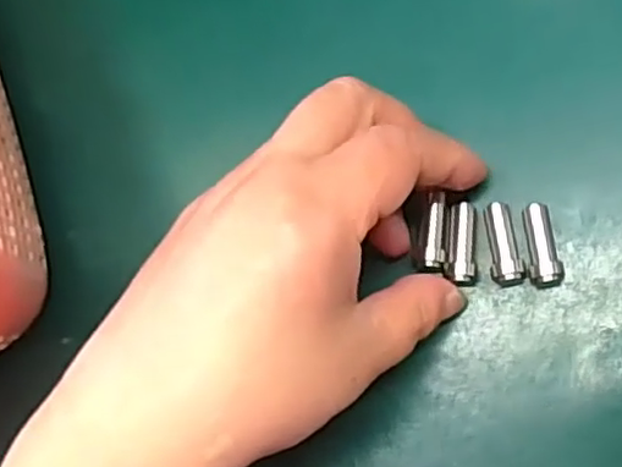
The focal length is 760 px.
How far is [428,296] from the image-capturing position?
0.231 m

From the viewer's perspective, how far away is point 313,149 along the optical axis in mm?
212

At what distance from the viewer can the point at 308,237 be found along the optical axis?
19.4 centimetres

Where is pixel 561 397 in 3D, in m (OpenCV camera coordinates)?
(0.081, 0.054, 0.235)

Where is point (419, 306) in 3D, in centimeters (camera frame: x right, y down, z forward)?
(3.4, 2.2, 22.9)

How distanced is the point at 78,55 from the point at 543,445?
8.86 inches

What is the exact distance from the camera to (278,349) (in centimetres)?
19.0

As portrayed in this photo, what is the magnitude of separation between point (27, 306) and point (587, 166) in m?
0.199

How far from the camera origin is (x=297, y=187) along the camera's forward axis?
0.199 metres

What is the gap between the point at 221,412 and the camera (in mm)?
184

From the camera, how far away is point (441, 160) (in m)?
0.225

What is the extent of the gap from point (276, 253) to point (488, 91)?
0.373 feet

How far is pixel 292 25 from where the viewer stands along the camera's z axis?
29.0 cm

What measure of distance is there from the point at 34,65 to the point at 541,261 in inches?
8.12

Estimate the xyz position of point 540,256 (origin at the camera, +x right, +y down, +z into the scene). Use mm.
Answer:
(75, 7, 238)

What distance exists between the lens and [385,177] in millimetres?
205

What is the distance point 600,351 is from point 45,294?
196mm
